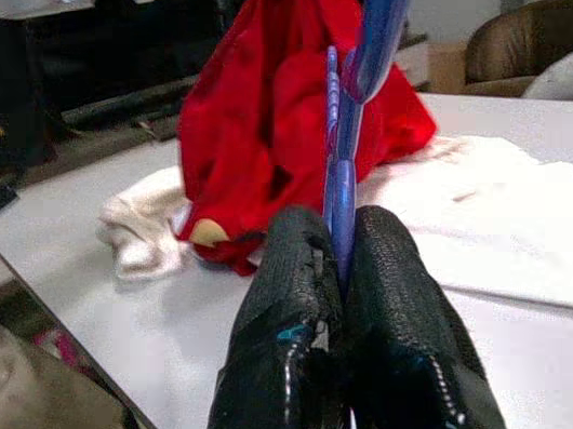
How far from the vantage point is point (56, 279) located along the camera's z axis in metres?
0.401

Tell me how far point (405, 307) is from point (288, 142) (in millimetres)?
230

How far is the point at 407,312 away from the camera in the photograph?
0.200 feet

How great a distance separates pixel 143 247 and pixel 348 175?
341 millimetres

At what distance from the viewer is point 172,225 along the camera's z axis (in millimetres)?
427

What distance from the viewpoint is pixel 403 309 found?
6.1cm

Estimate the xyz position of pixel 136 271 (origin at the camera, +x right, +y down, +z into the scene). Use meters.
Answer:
(-0.134, 0.051, 0.393)

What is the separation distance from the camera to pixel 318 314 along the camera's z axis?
6.1 cm

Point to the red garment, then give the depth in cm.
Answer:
(271, 114), 30.2 cm

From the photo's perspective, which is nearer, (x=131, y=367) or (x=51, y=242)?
(x=131, y=367)

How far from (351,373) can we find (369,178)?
1.122 ft

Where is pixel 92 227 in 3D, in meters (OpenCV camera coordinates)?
(-0.214, 0.014, 0.484)

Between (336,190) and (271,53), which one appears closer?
(336,190)

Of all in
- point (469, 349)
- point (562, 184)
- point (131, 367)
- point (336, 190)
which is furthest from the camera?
point (562, 184)

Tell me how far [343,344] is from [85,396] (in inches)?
27.40

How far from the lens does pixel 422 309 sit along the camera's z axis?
6.2cm

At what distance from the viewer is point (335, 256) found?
0.257ft

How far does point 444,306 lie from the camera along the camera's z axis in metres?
0.066
